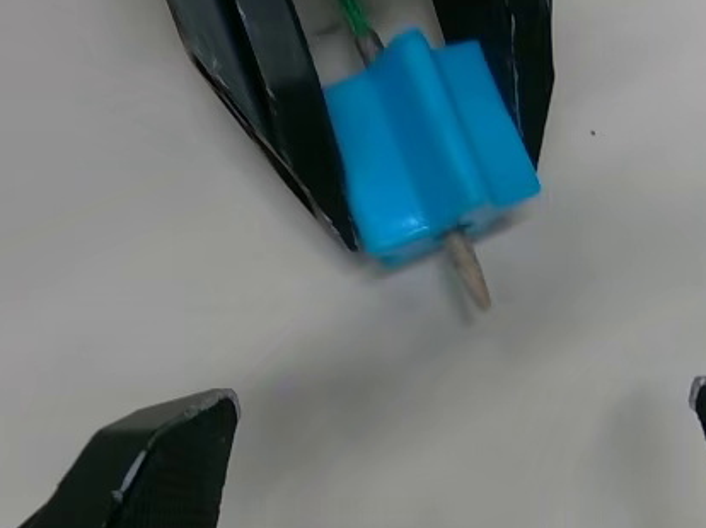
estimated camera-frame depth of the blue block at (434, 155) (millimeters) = 109
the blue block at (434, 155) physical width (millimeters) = 30
